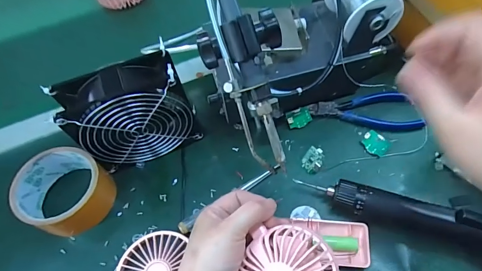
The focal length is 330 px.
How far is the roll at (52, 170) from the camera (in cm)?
36.1
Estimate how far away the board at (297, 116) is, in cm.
41.6
